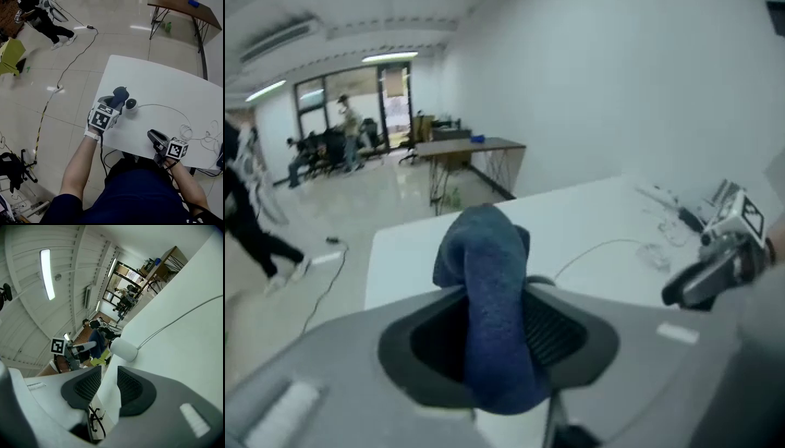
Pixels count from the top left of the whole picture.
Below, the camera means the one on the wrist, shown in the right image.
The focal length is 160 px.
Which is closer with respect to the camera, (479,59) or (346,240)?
(346,240)

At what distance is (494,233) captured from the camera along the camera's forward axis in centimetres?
10.0

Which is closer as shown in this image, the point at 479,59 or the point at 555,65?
the point at 555,65

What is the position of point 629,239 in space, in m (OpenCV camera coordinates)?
(0.344, 0.049, 0.405)

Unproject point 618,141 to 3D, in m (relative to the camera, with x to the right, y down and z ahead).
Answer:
(0.697, -0.476, 0.818)

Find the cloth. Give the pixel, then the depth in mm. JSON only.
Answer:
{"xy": [488, 278], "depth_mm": 88}

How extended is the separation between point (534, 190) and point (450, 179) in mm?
1507

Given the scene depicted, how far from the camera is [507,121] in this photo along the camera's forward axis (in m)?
1.61

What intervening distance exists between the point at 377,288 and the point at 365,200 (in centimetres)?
243.2

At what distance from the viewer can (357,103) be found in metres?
2.62

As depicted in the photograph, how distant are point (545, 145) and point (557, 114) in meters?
0.28

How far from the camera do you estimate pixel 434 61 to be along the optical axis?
2.79 meters

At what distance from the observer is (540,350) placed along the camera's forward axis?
0.09m

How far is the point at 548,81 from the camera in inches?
40.85

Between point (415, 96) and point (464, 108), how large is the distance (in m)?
2.25

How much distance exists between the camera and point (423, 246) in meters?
0.35

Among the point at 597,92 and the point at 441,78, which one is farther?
the point at 441,78

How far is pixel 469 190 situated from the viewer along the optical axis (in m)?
2.20
